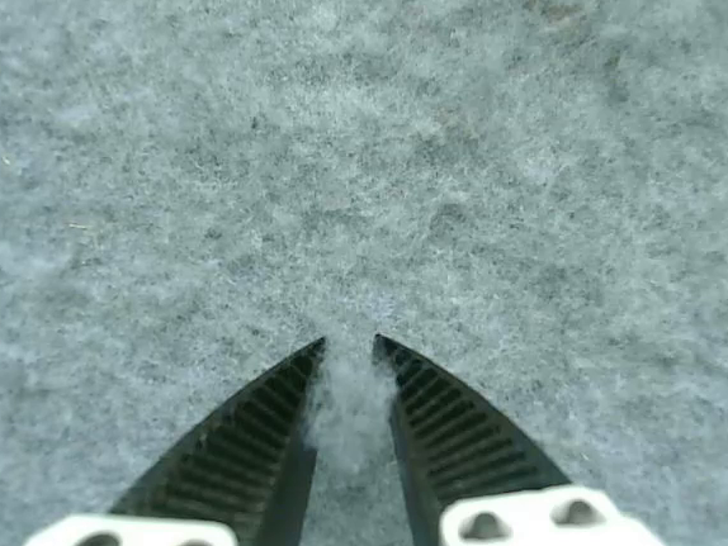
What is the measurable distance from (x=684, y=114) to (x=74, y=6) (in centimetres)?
15.2

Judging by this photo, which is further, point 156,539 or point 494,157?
point 494,157

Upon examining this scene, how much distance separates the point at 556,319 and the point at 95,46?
0.428ft

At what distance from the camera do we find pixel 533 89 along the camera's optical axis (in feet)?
0.454

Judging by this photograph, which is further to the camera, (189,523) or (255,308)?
(255,308)

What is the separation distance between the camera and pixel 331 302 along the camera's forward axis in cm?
13.6

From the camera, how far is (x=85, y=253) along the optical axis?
0.139 metres

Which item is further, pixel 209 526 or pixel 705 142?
pixel 705 142

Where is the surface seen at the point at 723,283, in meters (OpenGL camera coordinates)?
(0.084, -0.002, -0.133)

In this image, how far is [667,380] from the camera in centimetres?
13.2

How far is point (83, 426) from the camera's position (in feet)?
0.445

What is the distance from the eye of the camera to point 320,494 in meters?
0.133

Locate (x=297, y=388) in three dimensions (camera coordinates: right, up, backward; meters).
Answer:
(-0.014, -0.024, -0.118)

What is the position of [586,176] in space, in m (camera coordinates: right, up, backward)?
(0.053, 0.023, -0.136)

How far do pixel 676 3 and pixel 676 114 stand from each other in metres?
0.028

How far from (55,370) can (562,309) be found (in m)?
0.120

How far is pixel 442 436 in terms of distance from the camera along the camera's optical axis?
98 millimetres

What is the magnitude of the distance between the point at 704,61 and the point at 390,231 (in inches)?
3.40

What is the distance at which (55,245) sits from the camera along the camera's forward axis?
0.456 feet

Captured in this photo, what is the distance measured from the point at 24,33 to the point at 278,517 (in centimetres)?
13.2

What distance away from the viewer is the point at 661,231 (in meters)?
0.135
